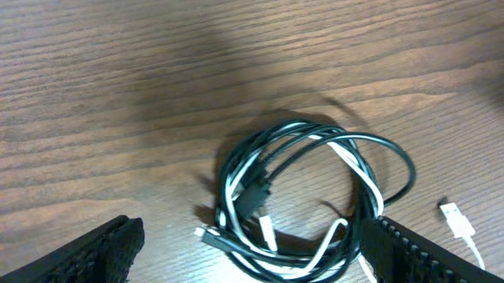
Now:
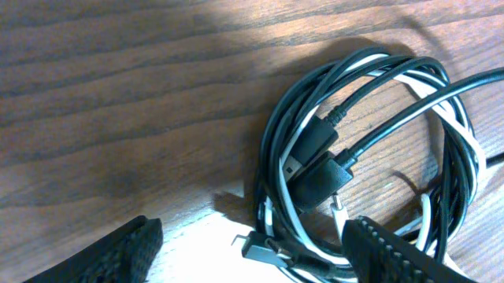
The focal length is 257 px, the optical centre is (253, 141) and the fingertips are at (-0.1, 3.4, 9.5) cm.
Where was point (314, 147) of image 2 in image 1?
[252, 177]
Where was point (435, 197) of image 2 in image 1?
[351, 223]
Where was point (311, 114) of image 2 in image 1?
[253, 158]
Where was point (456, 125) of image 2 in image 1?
[356, 169]
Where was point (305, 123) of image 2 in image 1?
[249, 163]
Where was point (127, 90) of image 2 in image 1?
[150, 141]
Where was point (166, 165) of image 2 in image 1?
[166, 183]
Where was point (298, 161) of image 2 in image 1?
[243, 186]
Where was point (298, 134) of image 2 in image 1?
[244, 169]
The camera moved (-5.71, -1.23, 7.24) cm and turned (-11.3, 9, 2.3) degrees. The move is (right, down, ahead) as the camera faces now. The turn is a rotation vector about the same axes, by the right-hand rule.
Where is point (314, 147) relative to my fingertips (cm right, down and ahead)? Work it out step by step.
In image 1: (252, 177)
Lens distortion: small
With the camera's turn undone = (252, 177) rotated by (11.3, -9, -2.3) degrees = (212, 127)
Parallax in x = 212 - 314 = -102 px
Pixels from centre = 212 - 253 = -41 px
Depth = (focal length × move right - pixels from centre × move ahead) / parallax = (257 × (-5.71) - (-41) × 7.24) / (-102) = (-1467.47 - (-296.84)) / (-102) = -1170.63 / (-102) = 11.5 cm
Right of the camera = (x - centre x) × depth / focal length = (314 - 253) × 11.5 / 257 = 2.7 cm
Down from the camera = (y - centre y) × depth / focal length = (147 - 141) × 11.5 / 257 = 0.3 cm
From the fingertips = (right, down, depth) - fingertips = (2.7, 0.3, 11.5) - (-0.1, 3.4, 9.5) = (2.8, -3.1, 2.0) cm
Between the fingers? no
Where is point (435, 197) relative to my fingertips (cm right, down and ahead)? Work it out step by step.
In image 1: (351, 223)
Lens distortion: small
With the camera's turn undone = (351, 223) rotated by (11.3, -9, -2.3) degrees = (306, 165)
Parallax in x = 306 - 435 = -129 px
Pixels from centre = 306 - 253 = 53 px
Depth = (focal length × move right - pixels from centre × move ahead) / parallax = (257 × (-5.71) - 53 × 7.24) / (-129) = (-1467.47 - 383.72) / (-129) = -1851.19 / (-129) = 14.4 cm
Right of the camera = (x - centre x) × depth / focal length = (435 - 253) × 14.4 / 257 = 10.2 cm
Down from the camera = (y - centre y) × depth / focal length = (197 - 141) × 14.4 / 257 = 3.1 cm
From the fingertips = (right, down, depth) - fingertips = (10.2, 3.1, 14.4) - (-0.1, 3.4, 9.5) = (10.3, -0.3, 4.9) cm
Between the fingers? no
